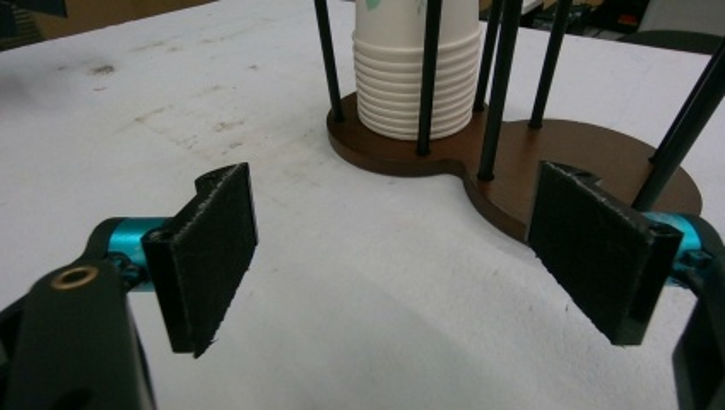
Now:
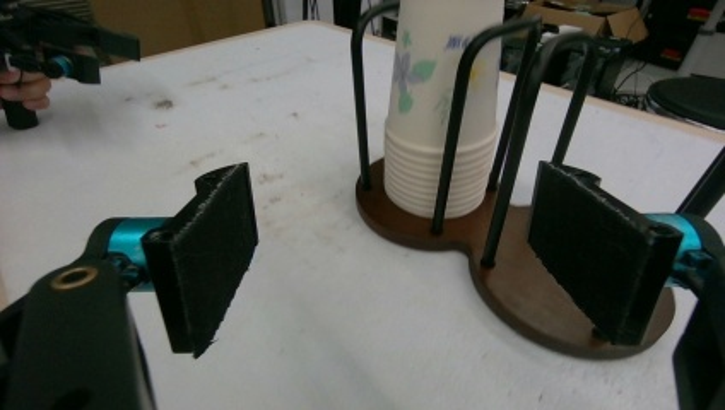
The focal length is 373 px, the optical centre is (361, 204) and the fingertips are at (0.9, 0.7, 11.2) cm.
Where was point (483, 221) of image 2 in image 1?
[474, 138]
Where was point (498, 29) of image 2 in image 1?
out of view
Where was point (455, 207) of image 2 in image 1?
[442, 124]
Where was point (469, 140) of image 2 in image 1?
[451, 38]
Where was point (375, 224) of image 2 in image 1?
[352, 155]
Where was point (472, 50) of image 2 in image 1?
out of view
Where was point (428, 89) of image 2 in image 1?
out of view
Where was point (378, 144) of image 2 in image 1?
[349, 82]
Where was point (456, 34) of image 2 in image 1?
out of view
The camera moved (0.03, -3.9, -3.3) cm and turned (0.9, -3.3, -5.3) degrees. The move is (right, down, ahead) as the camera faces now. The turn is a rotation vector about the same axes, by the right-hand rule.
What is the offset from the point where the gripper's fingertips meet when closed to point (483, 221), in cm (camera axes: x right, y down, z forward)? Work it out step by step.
Match in image 1: (474, 138)
Lens distortion: small
Without the rotation = (474, 138) rotated by (-0.9, 3.3, 5.3) degrees = (503, 155)
Disparity in y = 155 - 221 = -66 px
Pixels from centre = 155 - 204 = -49 px
Depth = (focal length × move down - pixels from centre × move ahead) / disparity = (373 × (-3.9) - (-49) × (-3.3)) / (-66) = (-1454.7 - 161.7) / (-66) = -1616.4 / (-66) = 24.5 cm
Right of the camera = (x - centre x) × depth / focal length = (483 - 361) × 24.5 / 373 = 8.0 cm
Down from the camera = (y - centre y) × depth / focal length = (221 - 204) × 24.5 / 373 = 1.1 cm
Offset = (right, down, depth) - fingertips = (8.0, 1.1, 24.5) - (0.9, 0.7, 11.2) = (7.1, 0.4, 13.3) cm
Would the fingertips close on that exact spot? no
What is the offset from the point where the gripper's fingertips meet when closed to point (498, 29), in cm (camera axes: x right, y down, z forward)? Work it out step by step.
Match in image 1: out of view, so can't triangulate
Depth ≈ 16.5 cm
Right of the camera = (x - centre x) × depth / focal length = (498 - 361) × 16.5 / 373 = 6.1 cm
Down from the camera = (y - centre y) × depth / focal length = (29 - 204) × 16.5 / 373 = -7.7 cm
Offset = (right, down, depth) - fingertips = (6.1, -7.7, 16.5) - (0.9, 0.7, 11.2) = (5.2, -8.4, 5.3) cm
Would the fingertips close on that exact spot? no
